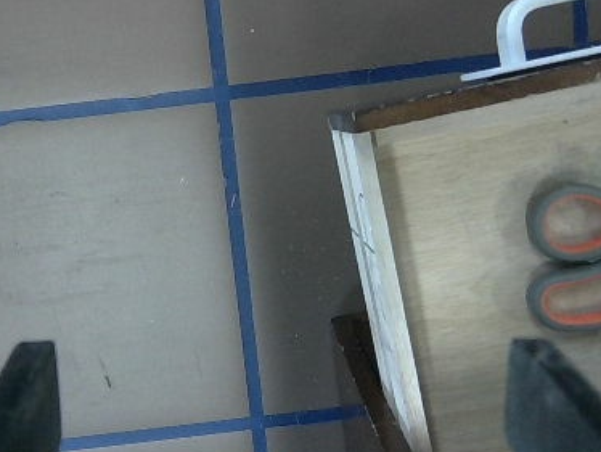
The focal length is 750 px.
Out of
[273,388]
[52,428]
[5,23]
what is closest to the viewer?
[52,428]

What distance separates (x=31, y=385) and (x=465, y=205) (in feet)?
1.007

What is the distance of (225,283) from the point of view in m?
0.521

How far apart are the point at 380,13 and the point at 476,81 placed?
16.8 centimetres

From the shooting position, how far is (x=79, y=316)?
515 mm

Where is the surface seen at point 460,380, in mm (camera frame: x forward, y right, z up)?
(415, 83, -81)

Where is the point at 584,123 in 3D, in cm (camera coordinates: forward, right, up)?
(40.1, 14.6, 5.4)

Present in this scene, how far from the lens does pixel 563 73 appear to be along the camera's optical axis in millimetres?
323

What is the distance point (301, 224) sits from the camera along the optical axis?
1.694ft

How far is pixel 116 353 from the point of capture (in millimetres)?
524

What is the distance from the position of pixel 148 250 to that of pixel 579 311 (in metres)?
0.267

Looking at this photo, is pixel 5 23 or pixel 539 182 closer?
pixel 539 182

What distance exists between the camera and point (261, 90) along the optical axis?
1.610ft

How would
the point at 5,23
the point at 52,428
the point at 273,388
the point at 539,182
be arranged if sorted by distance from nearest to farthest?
the point at 52,428 < the point at 539,182 < the point at 5,23 < the point at 273,388

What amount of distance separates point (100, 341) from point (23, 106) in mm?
170

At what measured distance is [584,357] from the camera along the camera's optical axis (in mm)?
420

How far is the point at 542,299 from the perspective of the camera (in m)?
0.404

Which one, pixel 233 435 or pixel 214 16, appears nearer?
pixel 214 16

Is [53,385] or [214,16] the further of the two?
[214,16]

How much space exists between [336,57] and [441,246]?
15.8cm

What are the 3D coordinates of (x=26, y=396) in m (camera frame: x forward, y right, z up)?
(0.123, -0.045, -0.028)

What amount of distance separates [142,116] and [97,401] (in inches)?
8.06

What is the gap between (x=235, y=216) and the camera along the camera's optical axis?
1.672 ft
